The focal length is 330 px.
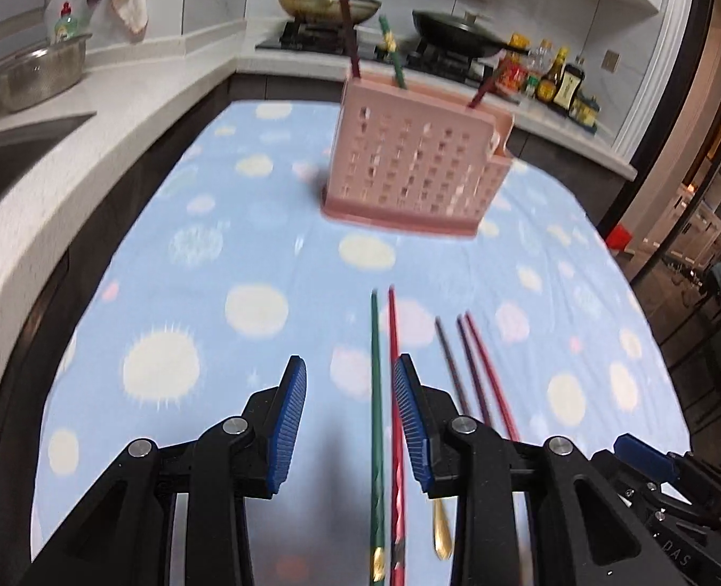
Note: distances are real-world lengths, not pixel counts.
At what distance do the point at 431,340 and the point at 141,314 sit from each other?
0.759 ft

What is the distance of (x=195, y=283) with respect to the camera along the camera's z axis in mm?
242

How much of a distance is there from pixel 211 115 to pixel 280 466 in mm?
657

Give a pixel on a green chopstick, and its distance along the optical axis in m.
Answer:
(375, 412), 0.212 m

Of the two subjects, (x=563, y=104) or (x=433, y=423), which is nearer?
(x=433, y=423)

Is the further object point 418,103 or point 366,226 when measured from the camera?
point 366,226

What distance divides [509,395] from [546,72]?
1.352 metres

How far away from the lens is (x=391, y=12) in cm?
89.6

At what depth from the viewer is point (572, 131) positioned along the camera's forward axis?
2.612 feet

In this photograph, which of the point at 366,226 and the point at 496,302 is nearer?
the point at 496,302

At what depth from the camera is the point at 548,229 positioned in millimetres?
430

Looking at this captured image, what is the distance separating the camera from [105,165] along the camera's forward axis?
242mm

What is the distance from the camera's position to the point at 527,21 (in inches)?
34.25

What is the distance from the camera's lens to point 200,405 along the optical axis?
0.186m

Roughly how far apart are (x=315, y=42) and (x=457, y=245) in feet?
2.612

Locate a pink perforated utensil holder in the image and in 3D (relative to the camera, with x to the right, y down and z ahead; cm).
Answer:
(415,166), at (5.2, -11.8, 28.9)

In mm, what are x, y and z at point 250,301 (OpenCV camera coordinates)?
(-85, 7, 245)

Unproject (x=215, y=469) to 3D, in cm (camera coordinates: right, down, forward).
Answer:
(-3.2, 4.0, 6.1)

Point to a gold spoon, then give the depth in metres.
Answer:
[442,529], 0.165 metres

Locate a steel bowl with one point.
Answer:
[42,73]

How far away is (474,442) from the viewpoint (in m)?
0.072
